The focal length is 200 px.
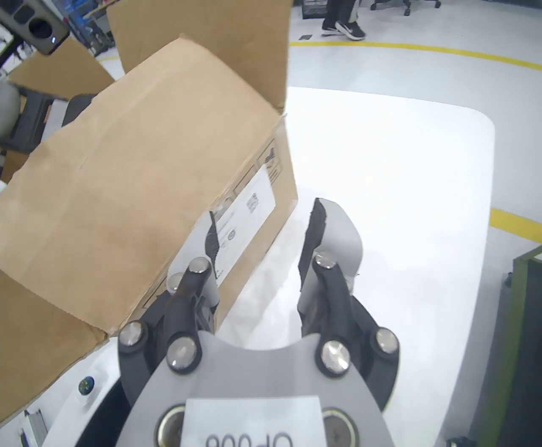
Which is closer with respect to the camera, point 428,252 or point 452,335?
point 452,335

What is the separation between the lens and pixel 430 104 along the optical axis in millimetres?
359

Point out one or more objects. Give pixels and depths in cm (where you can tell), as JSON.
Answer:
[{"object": "white label", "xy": [249, 207]}, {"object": "box", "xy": [126, 191], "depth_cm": 14.9}, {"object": "sticker", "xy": [249, 426], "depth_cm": 4.5}]

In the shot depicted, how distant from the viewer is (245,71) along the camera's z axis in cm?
20.6

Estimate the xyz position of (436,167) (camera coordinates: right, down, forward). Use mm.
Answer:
(273, -80, 300)

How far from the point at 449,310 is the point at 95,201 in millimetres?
359

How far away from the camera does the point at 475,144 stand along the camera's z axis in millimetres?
299

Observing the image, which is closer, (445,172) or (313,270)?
(313,270)

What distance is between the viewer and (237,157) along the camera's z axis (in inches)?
7.06

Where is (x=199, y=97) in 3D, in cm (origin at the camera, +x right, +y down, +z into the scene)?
(-5.4, -10.3, 17.0)

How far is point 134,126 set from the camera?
0.150 meters

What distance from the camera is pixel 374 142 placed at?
35.1cm

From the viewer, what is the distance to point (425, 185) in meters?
0.291

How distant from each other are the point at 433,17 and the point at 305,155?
8.416ft

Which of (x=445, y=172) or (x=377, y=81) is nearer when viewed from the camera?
(x=445, y=172)

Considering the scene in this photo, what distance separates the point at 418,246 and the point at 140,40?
1.512 feet

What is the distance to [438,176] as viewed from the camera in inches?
11.50

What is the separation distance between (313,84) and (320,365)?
1.815m
